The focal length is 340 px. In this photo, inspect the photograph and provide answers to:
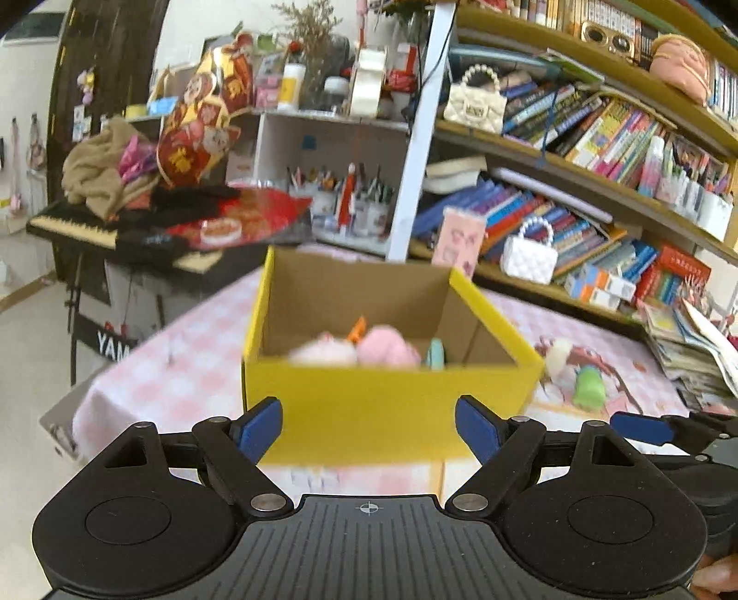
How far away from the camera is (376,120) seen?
2.287 ft

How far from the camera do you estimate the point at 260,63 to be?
2.774 ft

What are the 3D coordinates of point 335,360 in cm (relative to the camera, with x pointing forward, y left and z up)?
(29.6, 3.1, -3.7)

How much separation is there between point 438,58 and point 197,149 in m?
0.599

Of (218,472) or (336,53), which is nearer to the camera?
(218,472)

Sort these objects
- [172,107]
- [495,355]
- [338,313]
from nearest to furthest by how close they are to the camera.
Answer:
[495,355] < [338,313] < [172,107]

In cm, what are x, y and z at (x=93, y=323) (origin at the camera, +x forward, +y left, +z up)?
(88.8, 93.9, -2.1)

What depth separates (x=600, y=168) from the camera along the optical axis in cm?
61.0

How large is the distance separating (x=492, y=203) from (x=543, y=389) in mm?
465

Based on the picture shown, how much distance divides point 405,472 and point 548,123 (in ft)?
2.396

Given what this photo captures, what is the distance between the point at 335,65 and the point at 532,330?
79.7 cm

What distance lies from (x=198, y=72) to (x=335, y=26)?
0.371 meters

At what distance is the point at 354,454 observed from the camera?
26.9cm

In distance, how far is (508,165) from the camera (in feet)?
2.280

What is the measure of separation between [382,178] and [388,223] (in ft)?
0.477

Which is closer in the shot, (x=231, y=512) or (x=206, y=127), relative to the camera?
(x=231, y=512)

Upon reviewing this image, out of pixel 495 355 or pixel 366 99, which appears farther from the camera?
pixel 366 99

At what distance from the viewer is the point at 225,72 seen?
64.3cm

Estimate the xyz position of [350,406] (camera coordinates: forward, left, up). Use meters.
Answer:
(0.237, 0.014, -0.062)

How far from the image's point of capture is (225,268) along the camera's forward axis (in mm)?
558

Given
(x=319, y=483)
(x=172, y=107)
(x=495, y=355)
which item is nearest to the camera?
(x=319, y=483)

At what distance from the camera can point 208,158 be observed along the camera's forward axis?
742mm

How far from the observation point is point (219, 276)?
538 millimetres
